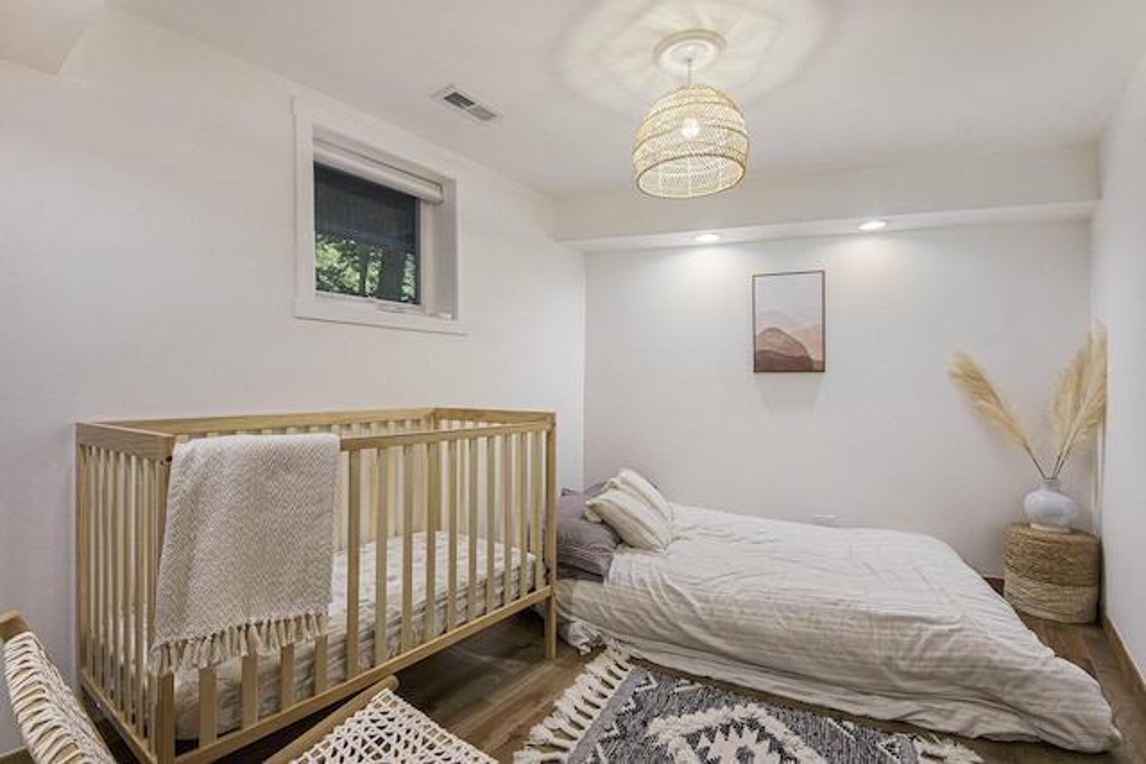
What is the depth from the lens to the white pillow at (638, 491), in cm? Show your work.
Edge pixels: (609, 478), (673, 514)
Actual span across the view ≈ 38.3 cm
Apparent span = √((673 − 609)² + (514 − 478)²) = 73 px
Focal length ≈ 570 px
Depth = focal length × actual span / apparent span = 570 × 38.3 / 73 = 299.1 cm
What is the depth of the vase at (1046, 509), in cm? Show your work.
Edge pixels: (1050, 478), (1050, 532)
Actual span across the view ≈ 26.8 cm
Apparent span = 532 − 478 = 54 px
Depth = focal length × actual span / apparent span = 570 × 26.8 / 54 = 282.9 cm
